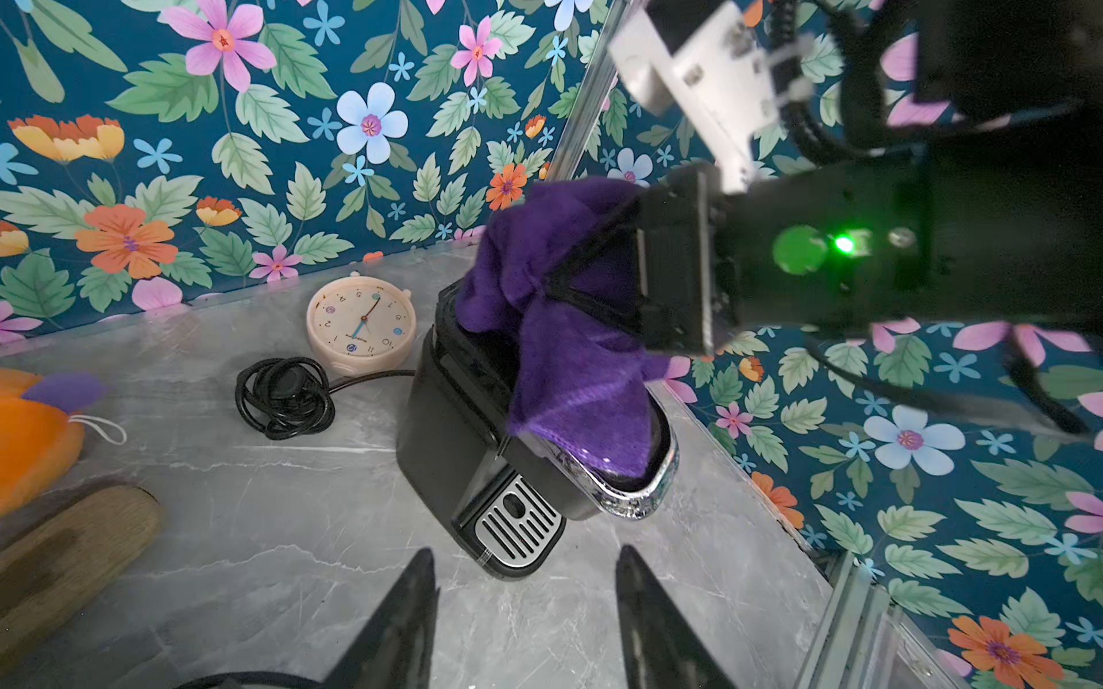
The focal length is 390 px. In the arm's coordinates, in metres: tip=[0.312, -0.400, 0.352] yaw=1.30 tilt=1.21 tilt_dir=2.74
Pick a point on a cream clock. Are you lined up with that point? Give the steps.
Cream clock: at (362, 324)
Spot straight below the gripper: (402, 667)
Error right in the image ≈ -0.119 m
Error up in the image ≈ 0.307 m
Image right, in the arm's axes = (cos(yaw), sin(yaw)) = (cos(1.30), sin(1.30)) = (0.267, 0.964)
Image up, in the arm's axes = (-sin(yaw), cos(yaw)) = (-0.964, 0.267)
Move = error right × image right + error up × image up = -0.119 × (0.267, 0.964) + 0.307 × (-0.964, 0.267) = (-0.328, -0.033) m
New position = tip + move = (0.312, -0.400) + (-0.328, -0.033) = (-0.016, -0.433) m
Length of the move = √((-0.328)² + (-0.033)²) = 0.330 m
Lined up (within 0.02 m)? 0.330 ≥ 0.02, so no
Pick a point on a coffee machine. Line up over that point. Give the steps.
Coffee machine: at (442, 417)
Spot straight below the gripper: (402, 667)
Error right in the image ≈ -0.015 m, ignoring height (the point only appears right of the landing spot because of the viewpoint)
Error up in the image ≈ 0.139 m
Image right, in the arm's axes = (cos(yaw), sin(yaw)) = (cos(1.30), sin(1.30)) = (0.267, 0.964)
Image up, in the arm's axes = (-sin(yaw), cos(yaw)) = (-0.964, 0.267)
Move = error right × image right + error up × image up = -0.015 × (0.267, 0.964) + 0.139 × (-0.964, 0.267) = (-0.138, 0.023) m
New position = tip + move = (0.312, -0.400) + (-0.138, 0.023) = (0.174, -0.377) m
Length of the move = √((-0.138)² + 0.023²) = 0.140 m
Already lined up (within 0.02 m)? 0.140 ≥ 0.02, so no
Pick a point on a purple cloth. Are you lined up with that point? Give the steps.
Purple cloth: at (572, 333)
Spot straight below the gripper: (402, 667)
Error right in the image ≈ 0.028 m
Error up in the image ≈ 0.102 m
Image right, in the arm's axes = (cos(yaw), sin(yaw)) = (cos(1.30), sin(1.30)) = (0.267, 0.964)
Image up, in the arm's axes = (-sin(yaw), cos(yaw)) = (-0.964, 0.267)
Move = error right × image right + error up × image up = 0.028 × (0.267, 0.964) + 0.102 × (-0.964, 0.267) = (-0.091, 0.054) m
New position = tip + move = (0.312, -0.400) + (-0.091, 0.054) = (0.221, -0.346) m
Length of the move = √((-0.091)² + 0.054²) = 0.106 m
Lined up (within 0.02 m)? 0.106 ≥ 0.02, so no
